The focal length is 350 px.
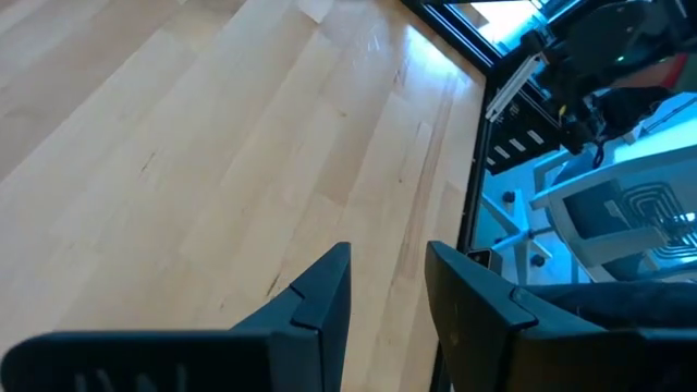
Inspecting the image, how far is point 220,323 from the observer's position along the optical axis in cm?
33.0

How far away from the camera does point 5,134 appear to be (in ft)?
0.948

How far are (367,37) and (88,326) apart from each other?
0.518 meters

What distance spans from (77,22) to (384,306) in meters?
0.445

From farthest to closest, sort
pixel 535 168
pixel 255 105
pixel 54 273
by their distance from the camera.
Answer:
pixel 535 168 → pixel 255 105 → pixel 54 273

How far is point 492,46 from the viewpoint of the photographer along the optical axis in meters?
0.713

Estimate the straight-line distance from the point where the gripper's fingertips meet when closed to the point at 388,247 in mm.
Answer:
355

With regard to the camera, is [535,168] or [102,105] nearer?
[102,105]

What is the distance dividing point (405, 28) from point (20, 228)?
0.599 meters

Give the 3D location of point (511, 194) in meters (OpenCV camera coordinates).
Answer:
(0.896, -0.028, 1.973)

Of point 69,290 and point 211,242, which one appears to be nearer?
point 69,290

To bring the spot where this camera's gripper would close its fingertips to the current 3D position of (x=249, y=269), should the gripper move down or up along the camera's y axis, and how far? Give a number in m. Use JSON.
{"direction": "down", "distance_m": 0.053}

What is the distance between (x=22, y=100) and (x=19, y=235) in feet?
0.392

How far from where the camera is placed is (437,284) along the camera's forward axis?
0.093 metres

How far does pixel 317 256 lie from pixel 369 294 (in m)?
0.081

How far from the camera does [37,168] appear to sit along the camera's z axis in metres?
0.293

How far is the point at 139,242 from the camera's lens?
1.036ft

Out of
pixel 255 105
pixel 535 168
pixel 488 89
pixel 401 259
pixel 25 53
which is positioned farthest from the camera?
pixel 535 168

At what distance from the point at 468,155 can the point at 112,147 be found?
515 millimetres

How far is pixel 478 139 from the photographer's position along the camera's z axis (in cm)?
64.2

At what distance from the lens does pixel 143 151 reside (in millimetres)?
340

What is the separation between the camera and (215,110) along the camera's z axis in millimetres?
391

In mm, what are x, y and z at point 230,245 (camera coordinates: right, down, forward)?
(-123, 47, 356)

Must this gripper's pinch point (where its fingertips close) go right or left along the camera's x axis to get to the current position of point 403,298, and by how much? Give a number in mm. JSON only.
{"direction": "right", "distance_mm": 56}

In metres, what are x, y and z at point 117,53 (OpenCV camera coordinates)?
(-0.238, -0.148, 0.354)

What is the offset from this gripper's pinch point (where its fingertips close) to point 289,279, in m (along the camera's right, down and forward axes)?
(-0.077, 0.067, 0.269)

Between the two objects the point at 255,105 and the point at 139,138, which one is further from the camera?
the point at 255,105
